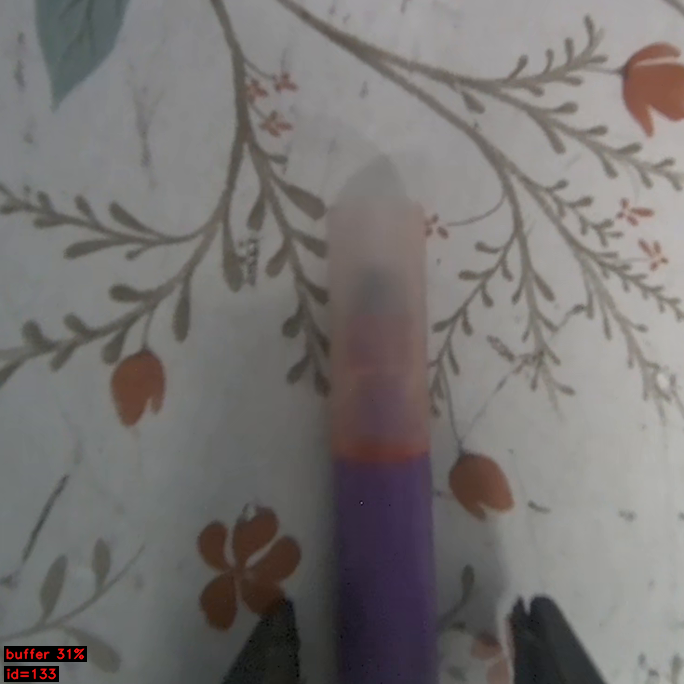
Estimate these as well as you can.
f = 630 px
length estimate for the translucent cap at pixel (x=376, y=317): 4.6 centimeters.
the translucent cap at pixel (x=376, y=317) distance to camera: 10.1 centimeters.
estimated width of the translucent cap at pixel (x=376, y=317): 1.5 centimeters.
